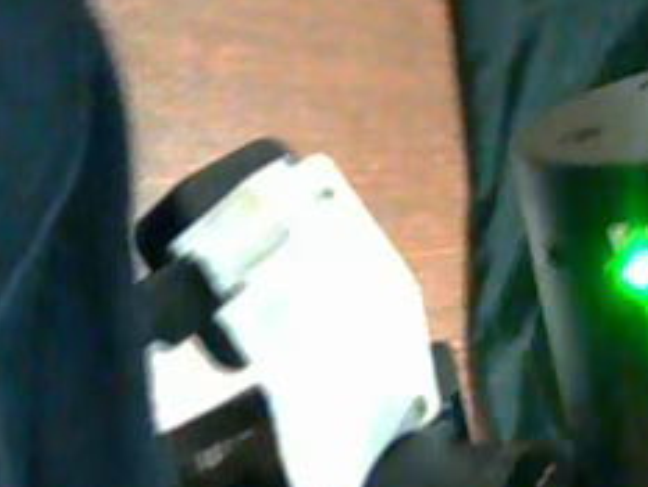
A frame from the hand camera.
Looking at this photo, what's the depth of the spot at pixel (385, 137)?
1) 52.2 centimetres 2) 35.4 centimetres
2) 35.4 centimetres
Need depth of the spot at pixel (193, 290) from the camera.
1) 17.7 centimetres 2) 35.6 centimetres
1) 17.7 centimetres
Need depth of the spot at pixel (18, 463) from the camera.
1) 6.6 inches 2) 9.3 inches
2) 9.3 inches
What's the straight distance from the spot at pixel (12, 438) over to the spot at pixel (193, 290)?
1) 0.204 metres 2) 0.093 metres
2) 0.093 metres
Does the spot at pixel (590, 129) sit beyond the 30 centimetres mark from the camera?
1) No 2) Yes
1) No
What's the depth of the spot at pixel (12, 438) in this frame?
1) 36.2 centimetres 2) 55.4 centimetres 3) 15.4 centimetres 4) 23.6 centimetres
4) 23.6 centimetres
